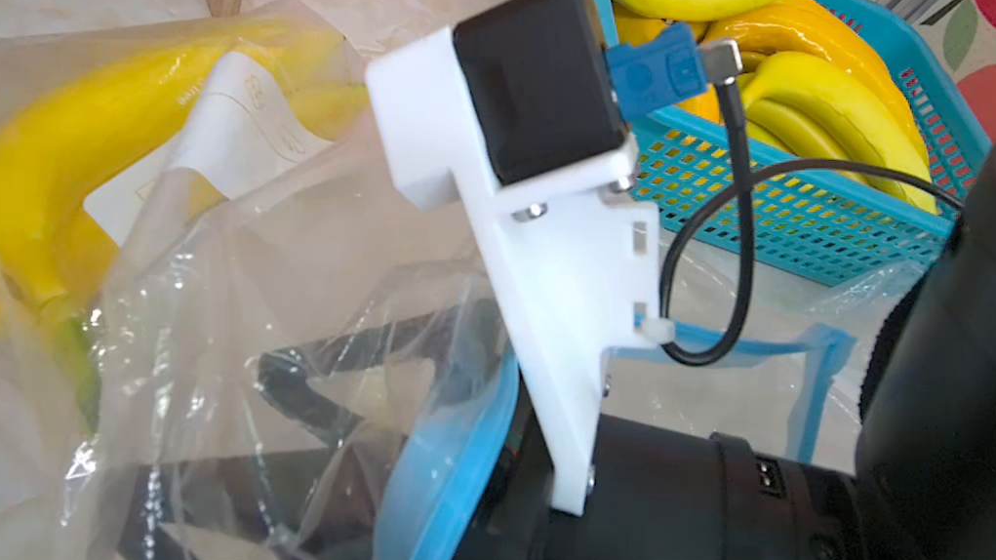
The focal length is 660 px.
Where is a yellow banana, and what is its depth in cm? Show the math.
Pixel: (796, 79)
Edges: (760, 67), (918, 152)
Apparent size = √((918 - 760)² + (152 - 67)²) = 179 px
Real size ≈ 11.6 cm
Distance from the camera = focal length × real size / apparent size = 660 × 11.6 / 179 = 42.8 cm
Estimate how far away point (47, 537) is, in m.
0.225
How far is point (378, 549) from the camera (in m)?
0.111
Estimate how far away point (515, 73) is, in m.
0.119
